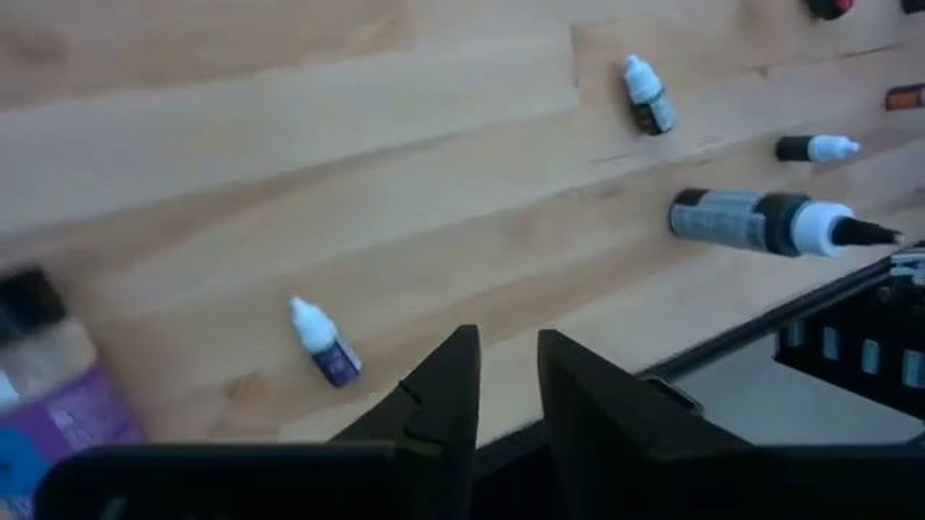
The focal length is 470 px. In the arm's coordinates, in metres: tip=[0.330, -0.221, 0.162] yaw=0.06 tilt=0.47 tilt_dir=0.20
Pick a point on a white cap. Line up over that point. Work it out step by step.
White cap: pixel (818, 228)
Going straight down, the gripper lands at: (357, 230)
Gap right in the image ~ 0.205 m
Gap up in the image ~ 0.000 m
Image right, in the arm's axes = (cos(yaw), sin(yaw)) = (cos(0.06), sin(0.06)) = (0.998, 0.060)
Image up, in the arm's axes = (-sin(yaw), cos(yaw)) = (-0.060, 0.998)
Move = gap right * image right + gap up * image up = 0.205 * (0.998, 0.060) + 0.000 * (-0.060, 0.998) = (0.205, 0.012) m
New position = tip + move = (0.330, -0.221) + (0.205, 0.012) = (0.535, -0.209) m
Length of the move = sqrt(0.205**2 + 0.012**2) = 0.205 m
Already lined up (within 0.02 m)? 0.205 >= 0.02, so no
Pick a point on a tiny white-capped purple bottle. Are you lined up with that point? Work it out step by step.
Tiny white-capped purple bottle: pixel (327, 344)
Going straight down, the gripper lands at: (357, 230)
Gap right in the image ~ -0.023 m
Gap up in the image ~ -0.051 m
Image right, in the arm's axes = (cos(yaw), sin(yaw)) = (cos(0.06), sin(0.06)) = (0.998, 0.060)
Image up, in the arm's axes = (-sin(yaw), cos(yaw)) = (-0.060, 0.998)
Move = gap right * image right + gap up * image up = -0.023 * (0.998, 0.060) + (-0.051) * (-0.060, 0.998) = (-0.020, -0.052) m
New position = tip + move = (0.330, -0.221) + (-0.020, -0.052) = (0.310, -0.273) m
Length of the move = sqrt((-0.020)**2 + (-0.052)**2) = 0.056 m
Lined up (within 0.02 m)? 0.056 >= 0.02, so no
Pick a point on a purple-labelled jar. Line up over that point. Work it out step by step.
Purple-labelled jar: pixel (67, 419)
Going straight down, the gripper lands at: (357, 230)
Gap right in the image ~ -0.119 m
Gap up in the image ~ -0.051 m
Image right, in the arm's axes = (cos(yaw), sin(yaw)) = (cos(0.06), sin(0.06)) = (0.998, 0.060)
Image up, in the arm's axes = (-sin(yaw), cos(yaw)) = (-0.060, 0.998)
Move = gap right * image right + gap up * image up = -0.119 * (0.998, 0.060) + (-0.051) * (-0.060, 0.998) = (-0.116, -0.058) m
New position = tip + move = (0.330, -0.221) + (-0.116, -0.058) = (0.214, -0.279) m
Length of the move = sqrt((-0.116)**2 + (-0.058)**2) = 0.130 m
Already lined up (within 0.02 m)? 0.130 >= 0.02, so no
